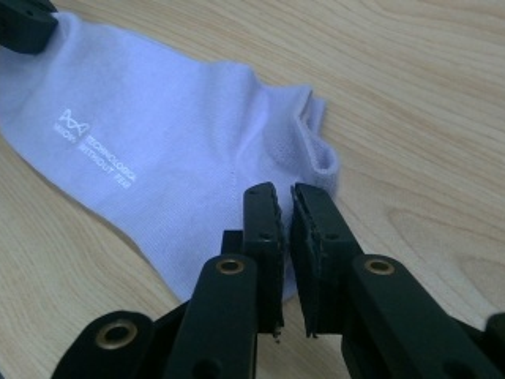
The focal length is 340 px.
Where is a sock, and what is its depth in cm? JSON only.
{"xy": [155, 130], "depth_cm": 14.1}
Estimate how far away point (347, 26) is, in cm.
16.8
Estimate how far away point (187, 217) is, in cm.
11.3
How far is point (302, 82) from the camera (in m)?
0.16
